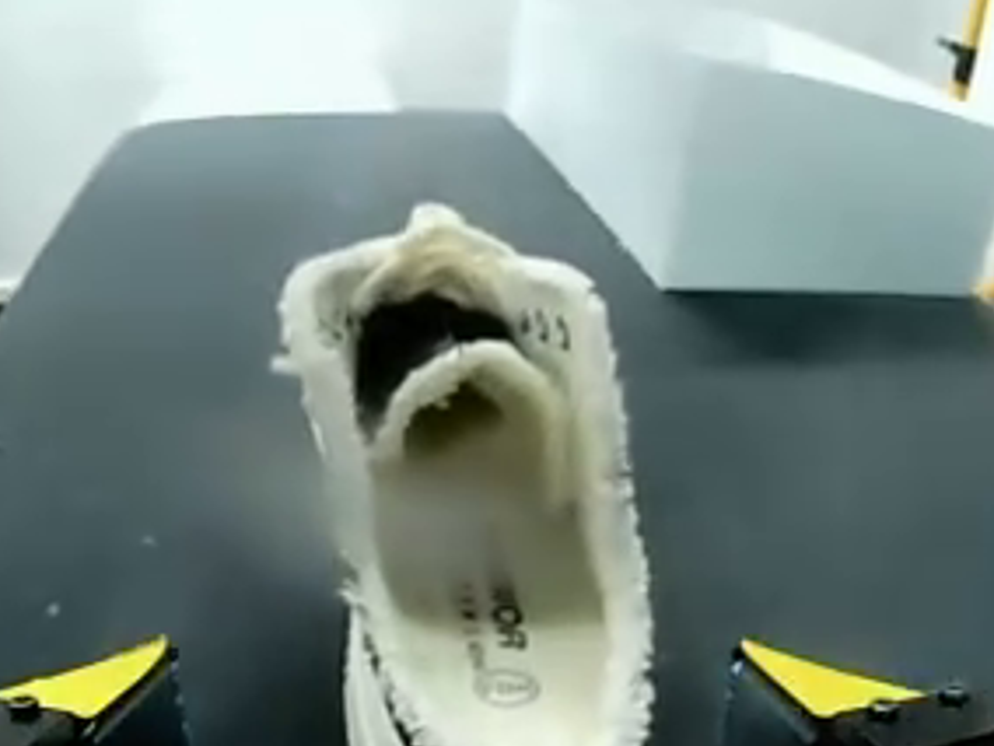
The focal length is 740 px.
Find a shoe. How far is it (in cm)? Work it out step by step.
Pixel: (533, 635)
Edges: (343, 558), (632, 508)
Size in pixels = √((632 - 343)² + (558 - 508)²) = 293 px
Real size ≈ 7.3 cm
Distance from the camera = focal length · real size / size in pixels = 740 · 7.3 / 293 = 18.4 cm
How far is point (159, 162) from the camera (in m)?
0.564
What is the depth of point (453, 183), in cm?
53.9
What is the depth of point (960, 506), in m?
0.286
